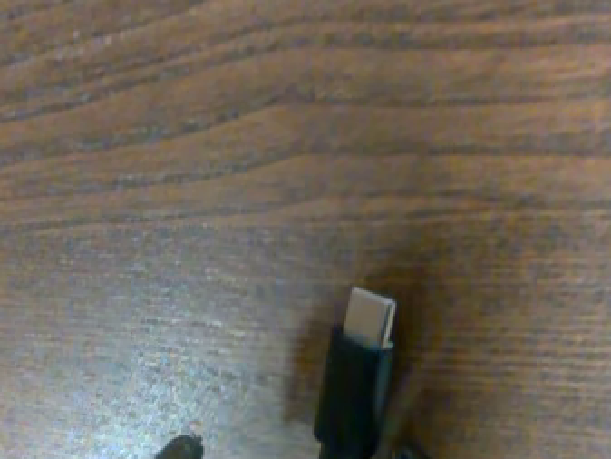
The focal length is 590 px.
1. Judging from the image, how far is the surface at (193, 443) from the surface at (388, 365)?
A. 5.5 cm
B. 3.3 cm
B.
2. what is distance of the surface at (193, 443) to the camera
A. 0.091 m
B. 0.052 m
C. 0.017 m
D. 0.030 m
A.
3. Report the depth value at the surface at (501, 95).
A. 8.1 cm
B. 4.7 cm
A.
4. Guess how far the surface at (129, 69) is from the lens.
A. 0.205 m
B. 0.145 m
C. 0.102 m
C.
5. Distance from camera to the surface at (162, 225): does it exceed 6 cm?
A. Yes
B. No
A.
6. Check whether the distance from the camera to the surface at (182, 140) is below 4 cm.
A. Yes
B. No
B.
